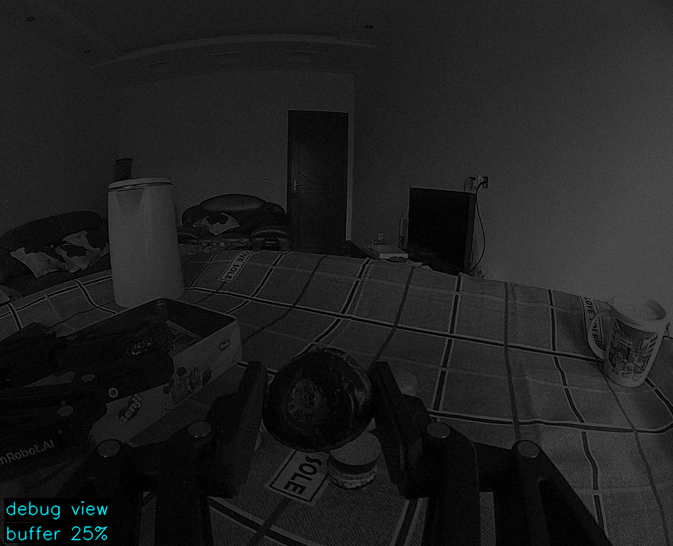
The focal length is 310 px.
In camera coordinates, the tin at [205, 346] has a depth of 0.27 meters.
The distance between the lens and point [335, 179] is 4.52 meters.
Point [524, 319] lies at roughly 0.38 meters from the camera.
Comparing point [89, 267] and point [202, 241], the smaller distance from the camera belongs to point [89, 267].
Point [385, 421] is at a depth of 0.09 meters.
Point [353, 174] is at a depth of 4.52 meters.
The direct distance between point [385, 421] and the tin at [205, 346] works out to 0.23 meters.
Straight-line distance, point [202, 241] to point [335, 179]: 2.29 meters.
